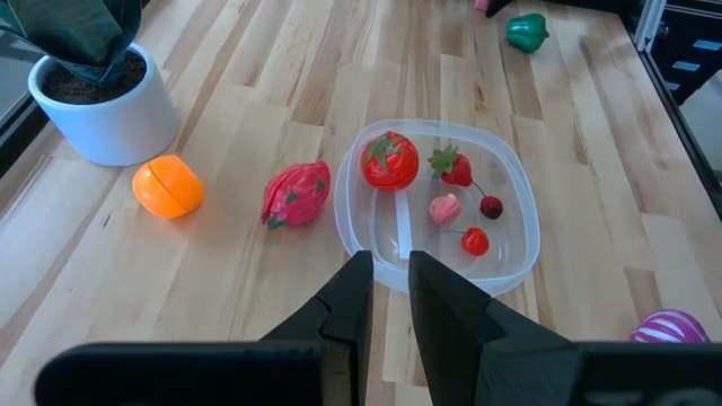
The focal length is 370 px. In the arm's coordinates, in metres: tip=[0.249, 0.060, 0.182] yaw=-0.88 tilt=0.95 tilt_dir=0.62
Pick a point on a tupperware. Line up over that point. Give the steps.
Tupperware: pixel (387, 226)
Spot straight below the gripper: (352, 381)
Error right in the picture ≈ 0.031 m
Error up in the picture ≈ 0.134 m
Picture right, in the arm's axes = (cos(yaw), sin(yaw)) = (cos(-0.88), sin(-0.88)) = (0.637, -0.771)
Picture up, in the arm's axes = (-sin(yaw), cos(yaw)) = (0.771, 0.637)
Move = error right * picture right + error up * picture up = 0.031 * (0.637, -0.771) + 0.134 * (0.771, 0.637) = (0.123, 0.061) m
Target = tip + move = (0.249, 0.060) + (0.123, 0.061) = (0.372, 0.121) m
Length of the move = sqrt(0.123^2 + 0.061^2) = 0.137 m
Lined up before the move (within 0.02 m)? 0.137 >= 0.02, so no
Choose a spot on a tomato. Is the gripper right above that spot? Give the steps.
Tomato: pixel (389, 156)
Spot straight below the gripper: (352, 381)
Error right in the picture ≈ 0.023 m
Error up in the picture ≈ 0.161 m
Picture right, in the arm's axes = (cos(yaw), sin(yaw)) = (cos(-0.88), sin(-0.88)) = (0.637, -0.771)
Picture up, in the arm's axes = (-sin(yaw), cos(yaw)) = (0.771, 0.637)
Move = error right * picture right + error up * picture up = 0.023 * (0.637, -0.771) + 0.161 * (0.771, 0.637) = (0.139, 0.085) m
Target = tip + move = (0.249, 0.060) + (0.139, 0.085) = (0.388, 0.145) m
Length of the move = sqrt(0.139^2 + 0.085^2) = 0.163 m
Lined up (within 0.02 m)? 0.163 >= 0.02, so no
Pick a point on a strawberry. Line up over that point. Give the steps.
Strawberry: pixel (449, 162)
Spot straight below the gripper: (352, 381)
Error right in the picture ≈ 0.087 m
Error up in the picture ≈ 0.187 m
Picture right, in the arm's axes = (cos(yaw), sin(yaw)) = (cos(-0.88), sin(-0.88)) = (0.637, -0.771)
Picture up, in the arm's axes = (-sin(yaw), cos(yaw)) = (0.771, 0.637)
Move = error right * picture right + error up * picture up = 0.087 * (0.637, -0.771) + 0.187 * (0.771, 0.637) = (0.200, 0.052) m
Target = tip + move = (0.249, 0.060) + (0.200, 0.052) = (0.449, 0.112) m
Length of the move = sqrt(0.200^2 + 0.052^2) = 0.207 m
Lined up before the move (within 0.02 m)? 0.207 >= 0.02, so no
